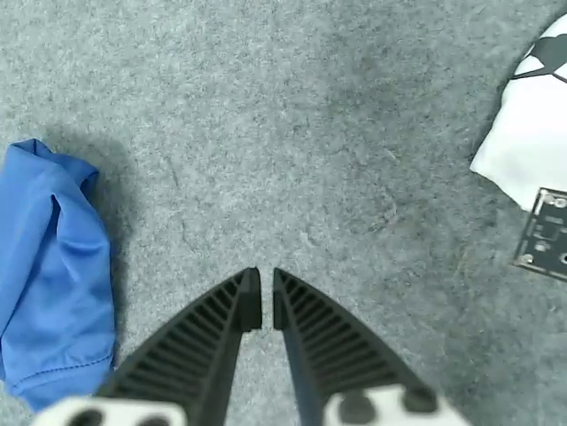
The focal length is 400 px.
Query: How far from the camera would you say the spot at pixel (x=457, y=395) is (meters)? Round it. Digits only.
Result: 0.27
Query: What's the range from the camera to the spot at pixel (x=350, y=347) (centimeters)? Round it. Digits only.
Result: 9
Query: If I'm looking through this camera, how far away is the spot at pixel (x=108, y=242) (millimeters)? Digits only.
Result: 264
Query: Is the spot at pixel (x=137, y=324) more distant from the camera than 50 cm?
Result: No
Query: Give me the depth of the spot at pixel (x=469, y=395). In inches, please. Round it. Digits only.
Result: 10
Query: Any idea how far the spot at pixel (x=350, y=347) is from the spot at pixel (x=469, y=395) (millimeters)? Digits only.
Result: 222
